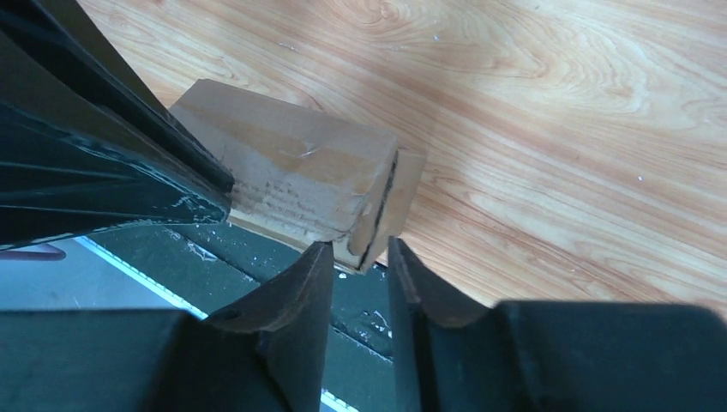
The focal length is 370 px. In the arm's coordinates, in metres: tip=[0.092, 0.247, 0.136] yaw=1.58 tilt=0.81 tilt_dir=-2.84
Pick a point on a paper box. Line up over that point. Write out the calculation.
Paper box: pixel (300, 171)
Where the gripper would land: (345, 248)
Offset right in the picture ≈ -0.019 m
Offset up in the picture ≈ 0.031 m
Picture right, in the arm's axes = (cos(yaw), sin(yaw)) = (cos(1.58), sin(1.58)) = (-0.009, 1.000)
Picture up, in the arm's axes = (-sin(yaw), cos(yaw)) = (-1.000, -0.009)
Move = offset right × picture right + offset up × picture up = -0.019 × (-0.009, 1.000) + 0.031 × (-1.000, -0.009) = (-0.031, -0.019) m
Goal = tip + move = (0.092, 0.247) + (-0.031, -0.019) = (0.061, 0.228) m
Distance to move = √((-0.031)² + (-0.019)²) = 0.036 m
Lined up before the move (within 0.02 m)? 0.036 ≥ 0.02, so no
